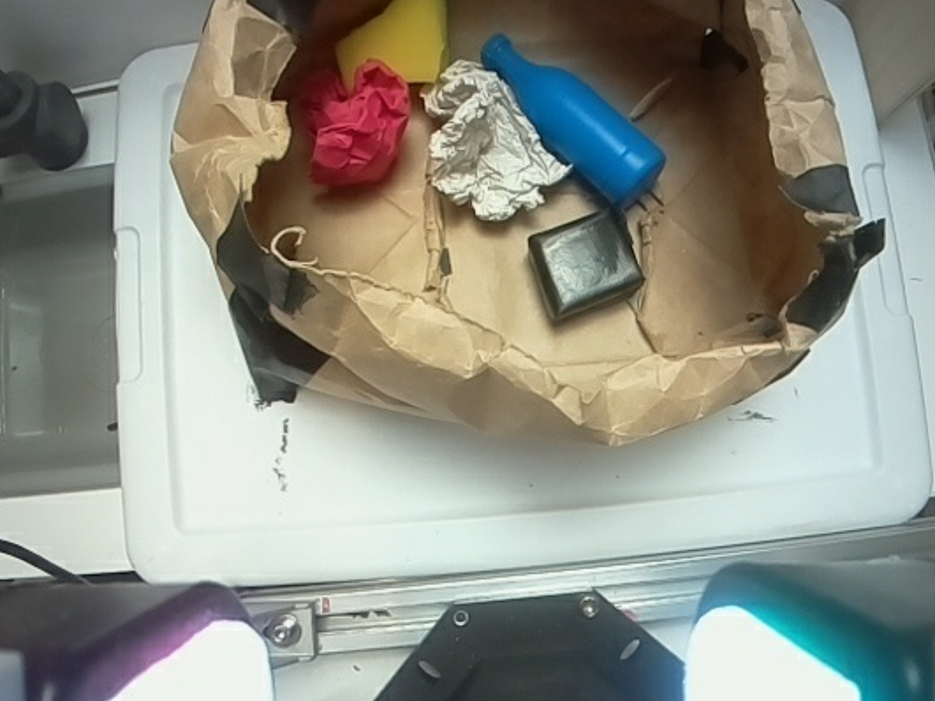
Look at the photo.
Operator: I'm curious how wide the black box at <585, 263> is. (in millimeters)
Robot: 49 millimeters
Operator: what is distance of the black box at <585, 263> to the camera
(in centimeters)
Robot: 27.9 centimeters
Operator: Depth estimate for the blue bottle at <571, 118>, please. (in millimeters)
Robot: 278 millimeters
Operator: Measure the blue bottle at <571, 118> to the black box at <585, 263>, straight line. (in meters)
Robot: 0.071 meters
